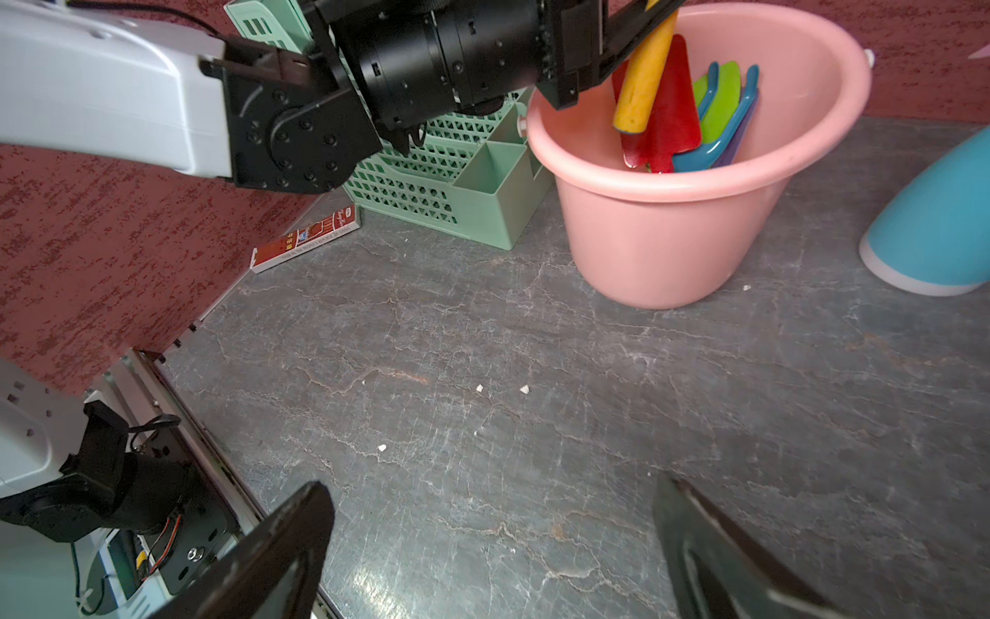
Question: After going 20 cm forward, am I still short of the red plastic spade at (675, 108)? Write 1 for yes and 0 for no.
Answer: 1

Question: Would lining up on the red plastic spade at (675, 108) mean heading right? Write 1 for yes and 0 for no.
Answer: 1

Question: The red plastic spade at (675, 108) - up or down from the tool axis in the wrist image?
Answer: Up from the camera's view.

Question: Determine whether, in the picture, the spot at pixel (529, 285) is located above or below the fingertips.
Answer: The spot at pixel (529, 285) appears above the fingertips in the picture.

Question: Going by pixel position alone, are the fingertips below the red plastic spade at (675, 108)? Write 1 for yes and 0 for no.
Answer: 1.

